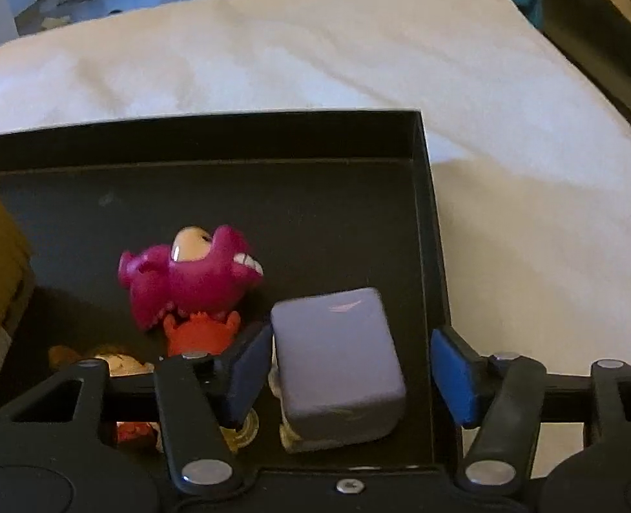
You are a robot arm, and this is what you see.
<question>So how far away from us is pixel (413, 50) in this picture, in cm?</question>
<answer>Depth: 40.3cm.</answer>
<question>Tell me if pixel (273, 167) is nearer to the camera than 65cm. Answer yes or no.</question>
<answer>yes</answer>
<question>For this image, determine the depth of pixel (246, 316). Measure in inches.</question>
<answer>It's roughly 8.5in from the lens.</answer>
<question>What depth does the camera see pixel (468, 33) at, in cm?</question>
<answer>Looks like 42.3cm.</answer>
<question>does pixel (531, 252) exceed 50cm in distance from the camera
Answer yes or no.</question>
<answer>no</answer>
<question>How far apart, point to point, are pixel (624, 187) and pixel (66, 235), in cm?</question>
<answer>34.2cm or so.</answer>
